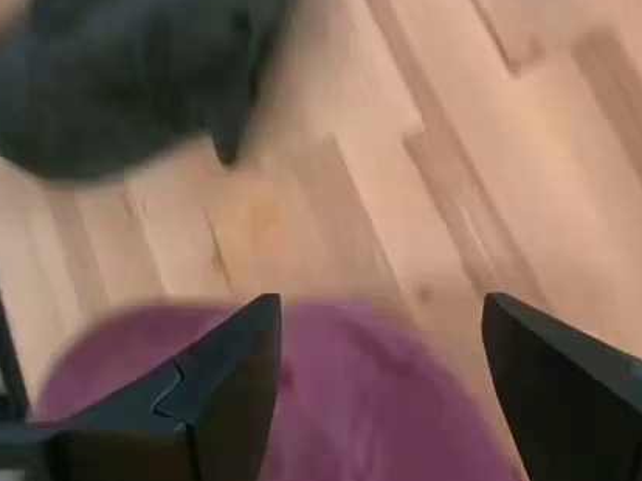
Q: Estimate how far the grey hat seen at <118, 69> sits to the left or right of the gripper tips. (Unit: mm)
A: 126 mm to the left
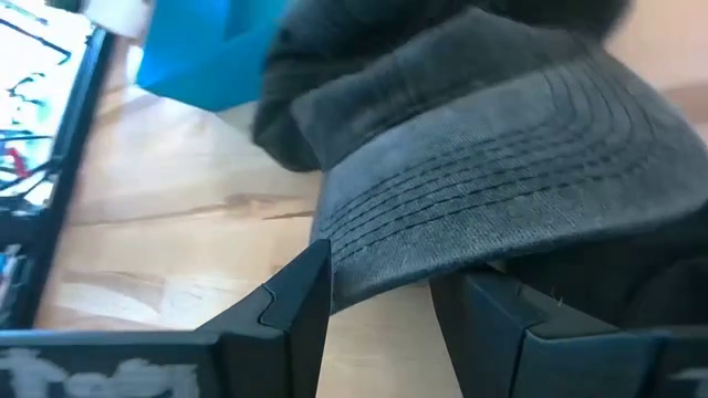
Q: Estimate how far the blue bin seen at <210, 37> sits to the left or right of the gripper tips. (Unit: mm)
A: 161 mm to the left
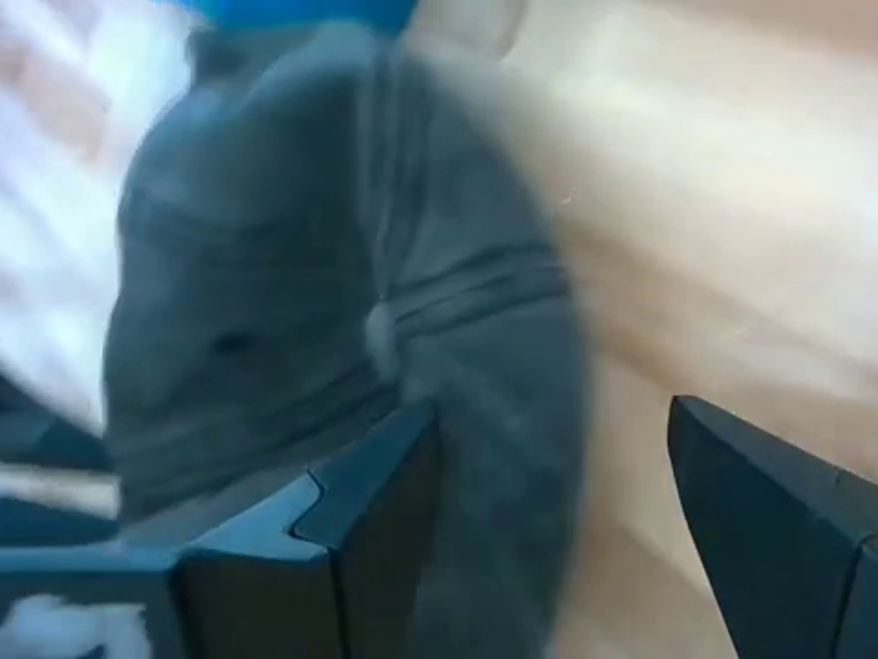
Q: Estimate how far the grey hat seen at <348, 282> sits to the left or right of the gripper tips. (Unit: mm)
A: 59 mm to the left
